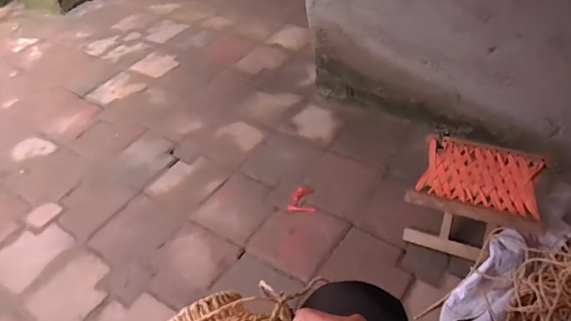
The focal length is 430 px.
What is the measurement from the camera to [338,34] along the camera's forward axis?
1294mm

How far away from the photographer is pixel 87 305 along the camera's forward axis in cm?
108.9

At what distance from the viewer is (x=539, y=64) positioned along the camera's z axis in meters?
0.97

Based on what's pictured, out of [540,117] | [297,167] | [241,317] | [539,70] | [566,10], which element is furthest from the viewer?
[297,167]

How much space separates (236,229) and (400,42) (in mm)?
702

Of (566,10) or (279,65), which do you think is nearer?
(566,10)

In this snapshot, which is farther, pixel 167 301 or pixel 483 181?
pixel 167 301

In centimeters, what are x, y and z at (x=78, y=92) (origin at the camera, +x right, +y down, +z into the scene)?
(-83.0, -27.9, 180.0)

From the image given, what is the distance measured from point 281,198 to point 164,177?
0.39 metres

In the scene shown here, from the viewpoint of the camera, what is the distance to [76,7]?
2.46m

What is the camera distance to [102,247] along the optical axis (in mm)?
1213

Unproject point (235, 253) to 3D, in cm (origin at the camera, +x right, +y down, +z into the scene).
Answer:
(-12.6, 23.7, 112.9)

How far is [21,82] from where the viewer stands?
191.2cm

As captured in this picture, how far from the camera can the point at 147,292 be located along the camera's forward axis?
1.08 meters

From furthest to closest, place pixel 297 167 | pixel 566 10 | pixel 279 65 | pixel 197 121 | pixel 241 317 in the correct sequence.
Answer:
pixel 279 65 > pixel 197 121 > pixel 297 167 > pixel 566 10 > pixel 241 317

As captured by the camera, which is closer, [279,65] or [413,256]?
[413,256]

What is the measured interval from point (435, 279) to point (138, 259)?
2.457 feet

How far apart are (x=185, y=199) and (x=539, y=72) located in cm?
101.3

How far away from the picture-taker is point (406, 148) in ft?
4.11

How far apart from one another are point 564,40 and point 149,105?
1346 millimetres

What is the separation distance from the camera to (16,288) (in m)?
1.16

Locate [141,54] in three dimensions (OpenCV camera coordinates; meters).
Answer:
(-0.631, -0.471, 1.933)

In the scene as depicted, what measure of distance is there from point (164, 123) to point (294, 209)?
0.63 meters
